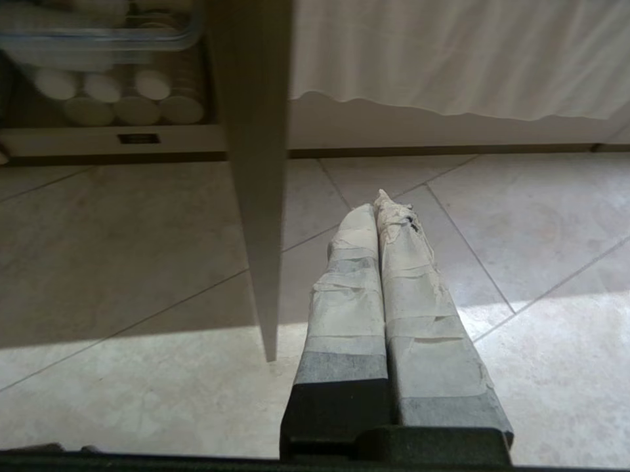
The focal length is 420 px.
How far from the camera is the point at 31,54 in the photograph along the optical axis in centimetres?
65.2

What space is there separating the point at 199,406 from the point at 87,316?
261 millimetres

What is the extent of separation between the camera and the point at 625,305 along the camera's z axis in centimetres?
87.1

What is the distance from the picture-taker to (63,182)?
0.872 metres

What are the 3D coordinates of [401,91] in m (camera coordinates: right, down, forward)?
(0.150, -0.250, 0.716)

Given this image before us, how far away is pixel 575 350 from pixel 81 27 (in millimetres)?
1057

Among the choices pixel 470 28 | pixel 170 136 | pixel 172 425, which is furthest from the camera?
pixel 170 136

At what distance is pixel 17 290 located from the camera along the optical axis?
78.6 centimetres

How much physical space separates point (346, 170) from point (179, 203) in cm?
36.2

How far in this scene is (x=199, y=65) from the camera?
727 millimetres

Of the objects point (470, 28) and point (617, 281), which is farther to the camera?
point (617, 281)

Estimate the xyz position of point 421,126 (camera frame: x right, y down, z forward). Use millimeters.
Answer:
(219, -225, 845)

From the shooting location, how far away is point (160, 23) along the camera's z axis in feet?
2.199

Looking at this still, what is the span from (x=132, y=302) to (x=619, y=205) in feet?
3.662

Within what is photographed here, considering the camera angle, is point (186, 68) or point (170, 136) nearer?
point (186, 68)

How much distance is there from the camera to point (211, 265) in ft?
2.726

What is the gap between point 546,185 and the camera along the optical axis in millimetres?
973
